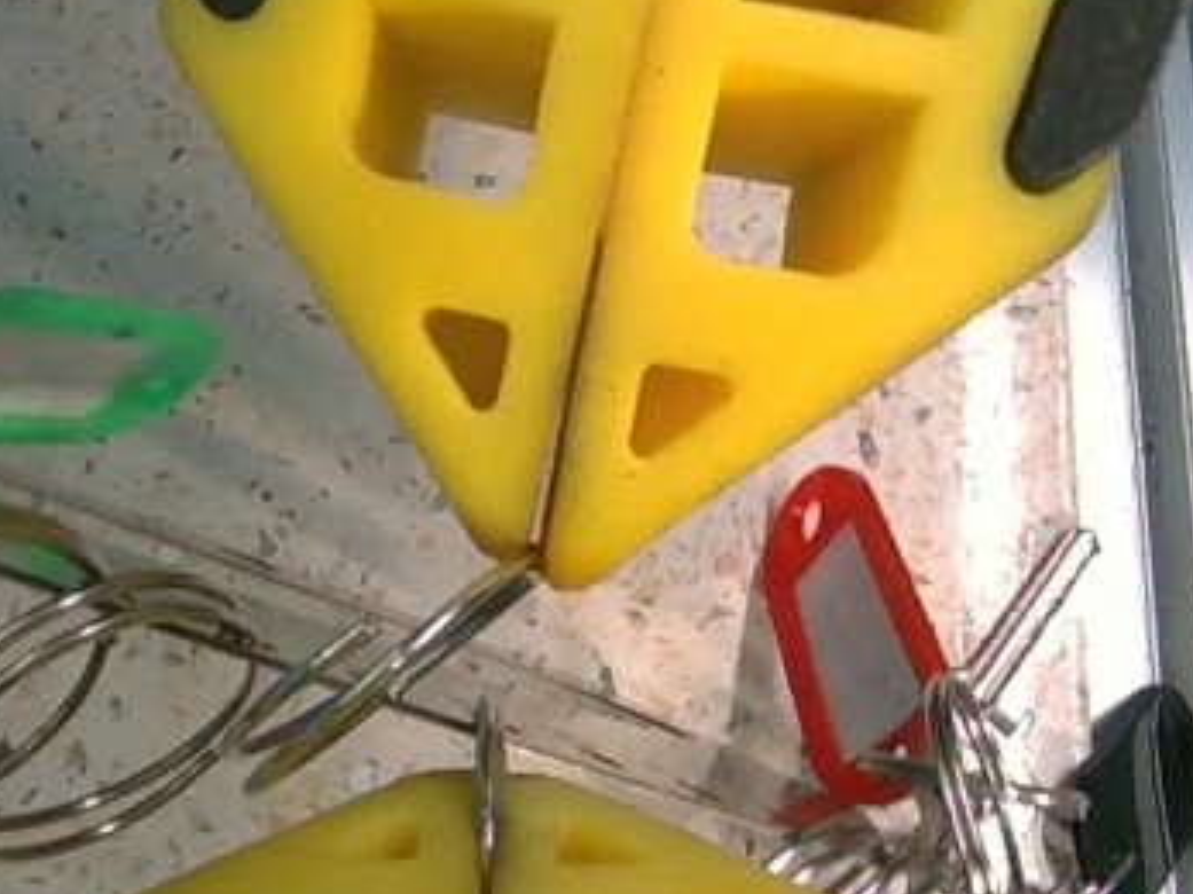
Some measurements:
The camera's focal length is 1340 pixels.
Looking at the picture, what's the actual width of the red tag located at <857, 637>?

about 2.0cm

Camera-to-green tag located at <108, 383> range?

about 19.3cm

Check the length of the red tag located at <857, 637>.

about 4.4cm

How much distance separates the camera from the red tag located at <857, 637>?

about 17.6cm

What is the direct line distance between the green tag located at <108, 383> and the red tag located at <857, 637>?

about 11.0cm

